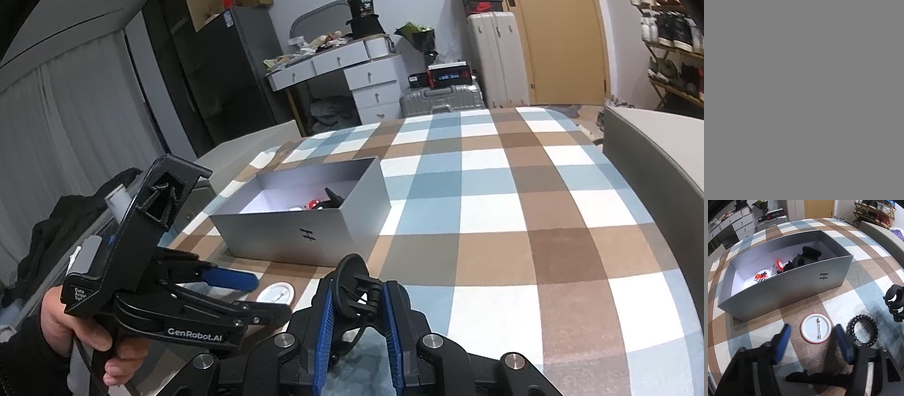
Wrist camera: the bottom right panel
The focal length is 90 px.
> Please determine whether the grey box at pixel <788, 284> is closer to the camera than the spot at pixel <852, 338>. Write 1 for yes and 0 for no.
0
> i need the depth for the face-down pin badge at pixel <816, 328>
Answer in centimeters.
Estimated at 11.8 cm.
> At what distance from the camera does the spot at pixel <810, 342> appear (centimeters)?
Roughly 10.9 cm from the viewpoint.
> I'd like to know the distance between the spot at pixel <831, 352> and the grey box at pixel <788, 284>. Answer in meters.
Around 0.100 m, point to point.
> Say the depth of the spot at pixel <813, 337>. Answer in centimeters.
About 11.2 cm.
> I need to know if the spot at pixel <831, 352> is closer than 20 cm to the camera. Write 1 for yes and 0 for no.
1
